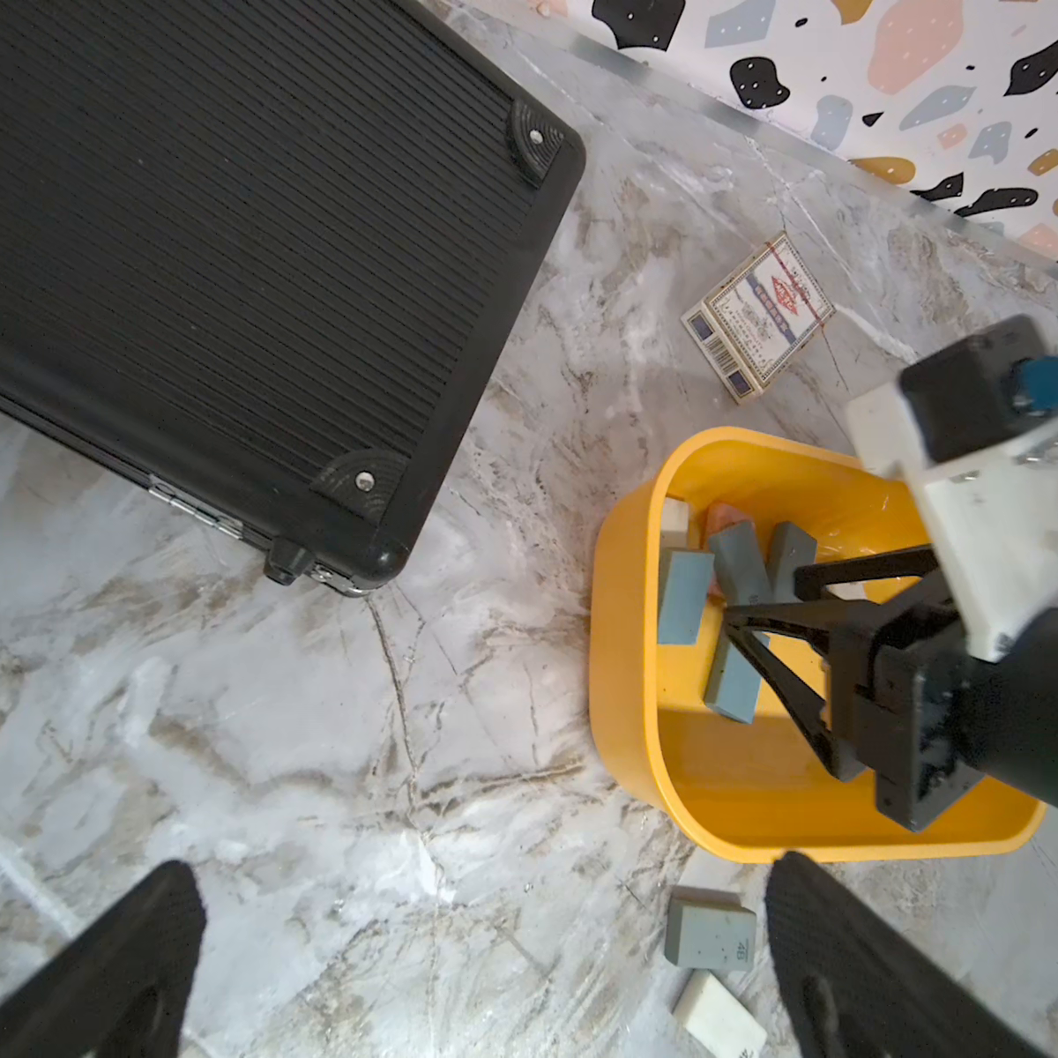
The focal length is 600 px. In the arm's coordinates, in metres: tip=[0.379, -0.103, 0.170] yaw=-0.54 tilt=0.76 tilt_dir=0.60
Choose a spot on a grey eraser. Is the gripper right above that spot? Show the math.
Grey eraser: at (711, 935)
Going straight down, the gripper lands at: (338, 764)
Gap right in the picture ~ 0.170 m
Gap up in the picture ~ -0.078 m
Picture right, in the arm's axes = (cos(yaw), sin(yaw)) = (cos(-0.54), sin(-0.54)) = (0.858, -0.514)
Picture up, in the arm's axes = (-sin(yaw), cos(yaw)) = (0.514, 0.858)
Move = gap right * picture right + gap up * picture up = 0.170 * (0.858, -0.514) + (-0.078) * (0.514, 0.858) = (0.106, -0.154) m
Target = tip + move = (0.379, -0.103) + (0.106, -0.154) = (0.485, -0.257) m
Length of the move = sqrt(0.106**2 + (-0.154)**2) = 0.187 m
Lined up (within 0.02 m)? 0.187 >= 0.02, so no
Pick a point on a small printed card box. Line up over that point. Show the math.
Small printed card box: at (758, 315)
Going straight down, the gripper lands at: (338, 764)
Gap right in the picture ~ 0.218 m
Gap up in the picture ~ 0.218 m
Picture right, in the arm's axes = (cos(yaw), sin(yaw)) = (cos(-0.54), sin(-0.54)) = (0.858, -0.514)
Picture up, in the arm's axes = (-sin(yaw), cos(yaw)) = (0.514, 0.858)
Move = gap right * picture right + gap up * picture up = 0.218 * (0.858, -0.514) + 0.218 * (0.514, 0.858) = (0.299, 0.075) m
Target = tip + move = (0.379, -0.103) + (0.299, 0.075) = (0.678, -0.028) m
Length of the move = sqrt(0.299**2 + 0.075**2) = 0.308 m
Lined up before the move (within 0.02 m)? 0.308 >= 0.02, so no
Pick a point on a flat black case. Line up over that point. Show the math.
Flat black case: at (104, 257)
Going straight down, the gripper lands at: (338, 764)
Gap right in the picture ~ -0.086 m
Gap up in the picture ~ 0.150 m
Picture right, in the arm's axes = (cos(yaw), sin(yaw)) = (cos(-0.54), sin(-0.54)) = (0.858, -0.514)
Picture up, in the arm's axes = (-sin(yaw), cos(yaw)) = (0.514, 0.858)
Move = gap right * picture right + gap up * picture up = -0.086 * (0.858, -0.514) + 0.150 * (0.514, 0.858) = (0.003, 0.173) m
Target = tip + move = (0.379, -0.103) + (0.003, 0.173) = (0.382, 0.070) m
Length of the move = sqrt(0.003**2 + 0.173**2) = 0.173 m
Lined up before the move (within 0.02 m)? 0.173 >= 0.02, so no
